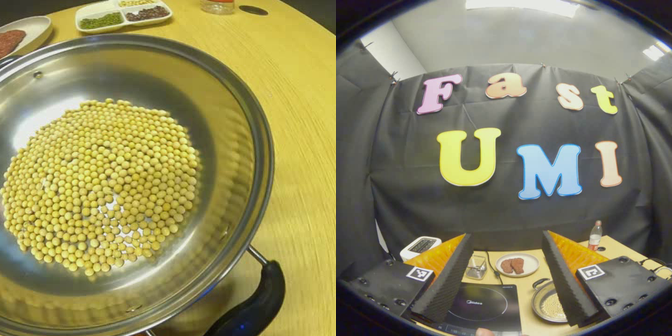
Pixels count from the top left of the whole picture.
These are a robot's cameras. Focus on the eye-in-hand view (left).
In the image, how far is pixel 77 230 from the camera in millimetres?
172

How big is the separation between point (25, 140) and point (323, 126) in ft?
1.012

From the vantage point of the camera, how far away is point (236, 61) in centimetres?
32.3

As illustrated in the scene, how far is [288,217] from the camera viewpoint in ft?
0.685

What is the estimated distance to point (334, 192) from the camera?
0.725ft

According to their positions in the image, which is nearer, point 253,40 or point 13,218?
point 13,218

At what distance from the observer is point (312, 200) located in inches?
8.52

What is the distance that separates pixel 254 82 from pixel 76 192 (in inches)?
9.92

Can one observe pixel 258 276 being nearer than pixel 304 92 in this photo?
Yes

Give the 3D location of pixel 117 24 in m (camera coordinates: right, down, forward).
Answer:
(-0.062, -0.265, 0.362)

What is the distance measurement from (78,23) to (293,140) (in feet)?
1.313

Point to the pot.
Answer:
[95,185]

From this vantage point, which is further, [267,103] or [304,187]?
[267,103]

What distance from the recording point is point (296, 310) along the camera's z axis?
16.6 cm

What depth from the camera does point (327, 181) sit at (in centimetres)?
22.7

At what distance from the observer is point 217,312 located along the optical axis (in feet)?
0.537

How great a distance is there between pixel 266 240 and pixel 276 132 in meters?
0.126

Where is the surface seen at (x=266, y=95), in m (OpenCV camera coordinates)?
(0.117, -0.101, 0.288)
